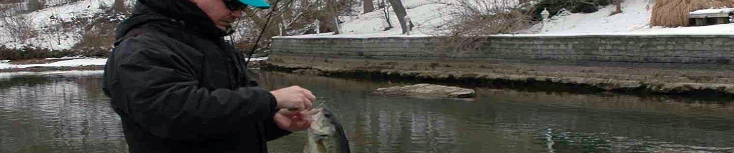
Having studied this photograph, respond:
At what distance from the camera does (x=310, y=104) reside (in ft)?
9.10

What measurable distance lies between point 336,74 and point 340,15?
1175 centimetres

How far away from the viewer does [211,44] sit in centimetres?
280

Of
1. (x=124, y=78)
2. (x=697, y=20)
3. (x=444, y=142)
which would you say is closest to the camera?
(x=124, y=78)

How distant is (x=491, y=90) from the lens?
21114 millimetres

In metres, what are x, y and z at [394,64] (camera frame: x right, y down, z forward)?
(0.76, -0.35, 26.72)

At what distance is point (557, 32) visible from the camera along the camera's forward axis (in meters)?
25.0

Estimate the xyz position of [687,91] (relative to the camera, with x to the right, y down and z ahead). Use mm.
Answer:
(6092, 284, 18153)

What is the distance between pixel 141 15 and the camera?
279 centimetres

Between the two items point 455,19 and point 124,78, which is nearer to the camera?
point 124,78

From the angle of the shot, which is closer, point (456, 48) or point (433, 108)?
point (433, 108)

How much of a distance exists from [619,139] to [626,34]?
27.4 feet

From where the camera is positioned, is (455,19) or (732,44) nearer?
(732,44)

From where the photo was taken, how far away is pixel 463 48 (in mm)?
24344

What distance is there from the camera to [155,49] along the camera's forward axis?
2.56m

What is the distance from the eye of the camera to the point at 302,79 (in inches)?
1073

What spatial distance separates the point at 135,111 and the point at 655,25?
22.1m

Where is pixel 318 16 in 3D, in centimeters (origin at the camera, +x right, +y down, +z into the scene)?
(-190, -234, 3733)

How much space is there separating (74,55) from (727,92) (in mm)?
30900

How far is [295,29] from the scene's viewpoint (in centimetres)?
3894

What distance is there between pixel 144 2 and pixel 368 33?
31296 mm

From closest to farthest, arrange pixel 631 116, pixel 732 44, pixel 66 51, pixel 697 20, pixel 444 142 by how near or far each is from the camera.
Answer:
1. pixel 444 142
2. pixel 631 116
3. pixel 732 44
4. pixel 697 20
5. pixel 66 51

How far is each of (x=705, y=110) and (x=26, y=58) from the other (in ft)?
107
